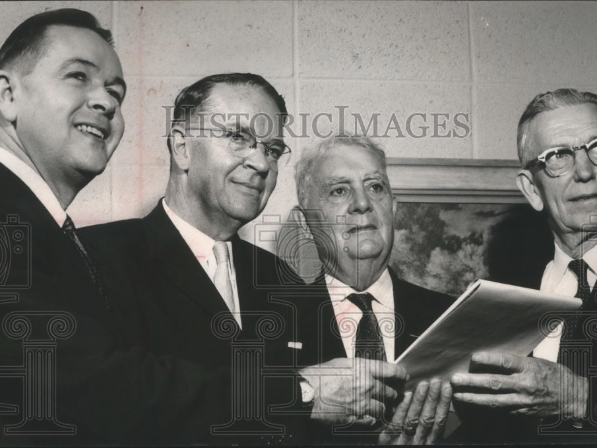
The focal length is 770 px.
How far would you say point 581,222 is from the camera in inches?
126

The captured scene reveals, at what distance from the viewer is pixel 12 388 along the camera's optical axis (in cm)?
295

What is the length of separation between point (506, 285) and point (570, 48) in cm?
117

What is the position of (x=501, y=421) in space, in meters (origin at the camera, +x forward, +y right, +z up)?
(3.05, 0.81, -0.79)

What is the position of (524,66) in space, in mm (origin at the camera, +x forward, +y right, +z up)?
(3315, 976, 679)

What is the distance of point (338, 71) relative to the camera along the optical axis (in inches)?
127

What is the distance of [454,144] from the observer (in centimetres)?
324

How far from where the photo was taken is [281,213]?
3.11 m

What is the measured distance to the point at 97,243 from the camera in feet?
9.90

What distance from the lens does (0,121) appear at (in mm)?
3051

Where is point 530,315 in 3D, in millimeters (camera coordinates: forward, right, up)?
(2945, 890, -350)

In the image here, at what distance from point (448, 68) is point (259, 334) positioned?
139 cm

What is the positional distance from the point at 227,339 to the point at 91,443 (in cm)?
63

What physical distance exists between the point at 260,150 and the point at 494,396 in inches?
52.7

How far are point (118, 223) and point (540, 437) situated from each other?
190cm

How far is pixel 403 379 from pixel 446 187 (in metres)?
0.82

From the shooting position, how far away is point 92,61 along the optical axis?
120 inches

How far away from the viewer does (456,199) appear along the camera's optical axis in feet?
10.5
